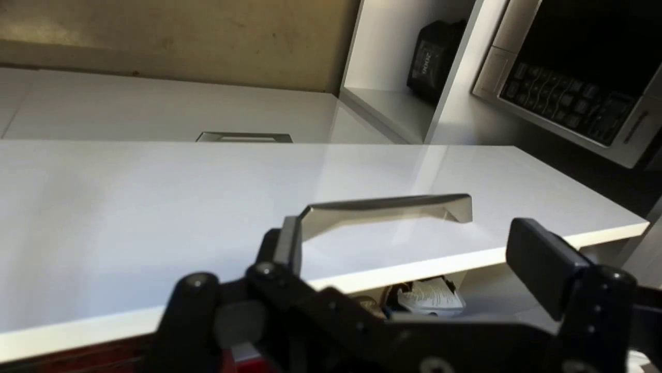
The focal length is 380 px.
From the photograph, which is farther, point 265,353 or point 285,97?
point 285,97

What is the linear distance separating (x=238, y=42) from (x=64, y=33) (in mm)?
387

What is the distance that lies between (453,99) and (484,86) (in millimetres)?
53

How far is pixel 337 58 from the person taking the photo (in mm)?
1131

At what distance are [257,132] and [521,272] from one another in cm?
61.4

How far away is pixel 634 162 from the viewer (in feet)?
1.581

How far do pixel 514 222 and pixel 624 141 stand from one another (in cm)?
45.2

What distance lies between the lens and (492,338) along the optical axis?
0.091 m

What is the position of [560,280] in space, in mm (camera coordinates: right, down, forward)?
(77, 32, 127)

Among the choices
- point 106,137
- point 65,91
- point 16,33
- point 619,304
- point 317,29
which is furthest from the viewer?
point 317,29

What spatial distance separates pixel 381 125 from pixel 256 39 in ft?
1.425

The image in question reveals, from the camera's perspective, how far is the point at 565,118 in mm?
545

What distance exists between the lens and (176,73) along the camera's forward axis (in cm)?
98.3

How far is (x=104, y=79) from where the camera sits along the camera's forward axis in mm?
820

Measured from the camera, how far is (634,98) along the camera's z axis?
481mm

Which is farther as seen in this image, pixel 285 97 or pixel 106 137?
pixel 285 97

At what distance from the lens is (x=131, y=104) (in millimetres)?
722

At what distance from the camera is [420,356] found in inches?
2.92

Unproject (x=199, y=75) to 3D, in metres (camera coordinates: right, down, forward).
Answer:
(-0.348, -0.295, 1.007)

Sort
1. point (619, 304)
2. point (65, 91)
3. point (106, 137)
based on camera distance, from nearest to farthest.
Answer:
point (619, 304), point (106, 137), point (65, 91)

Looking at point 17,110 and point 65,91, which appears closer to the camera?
point 17,110

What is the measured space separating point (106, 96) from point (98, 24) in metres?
0.258

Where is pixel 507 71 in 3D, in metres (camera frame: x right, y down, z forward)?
(0.288, -0.188, 0.619)
